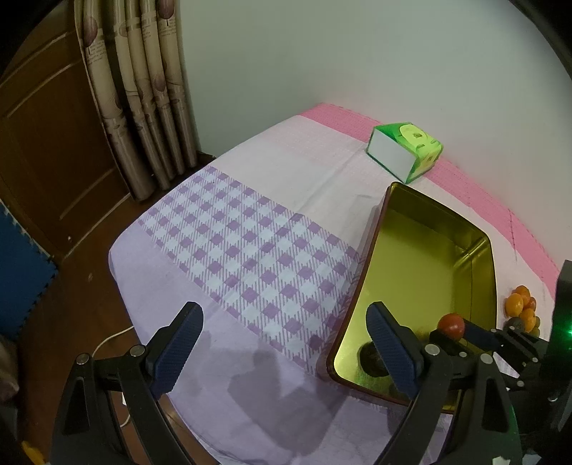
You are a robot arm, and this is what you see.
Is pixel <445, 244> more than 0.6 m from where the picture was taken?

Nope

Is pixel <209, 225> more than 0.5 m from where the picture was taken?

Nope

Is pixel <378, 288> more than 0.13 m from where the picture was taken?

Yep

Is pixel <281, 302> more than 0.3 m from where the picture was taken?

Nope

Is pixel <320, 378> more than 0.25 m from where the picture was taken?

Nope

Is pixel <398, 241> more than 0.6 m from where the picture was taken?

Nope

